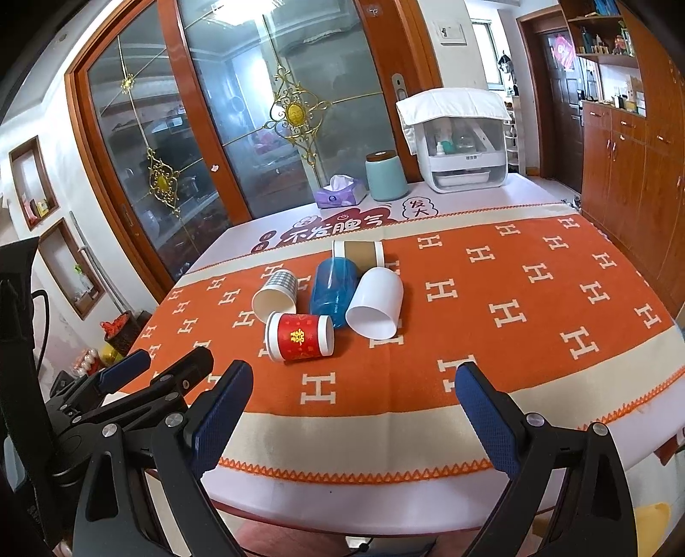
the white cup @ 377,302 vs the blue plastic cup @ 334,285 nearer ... The white cup
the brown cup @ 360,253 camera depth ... 43.5 cm
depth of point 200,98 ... 63.1 cm
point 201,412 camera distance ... 7.3 cm
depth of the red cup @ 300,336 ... 32.3 cm
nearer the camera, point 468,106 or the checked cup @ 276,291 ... The checked cup @ 276,291
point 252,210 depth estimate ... 96.4 cm
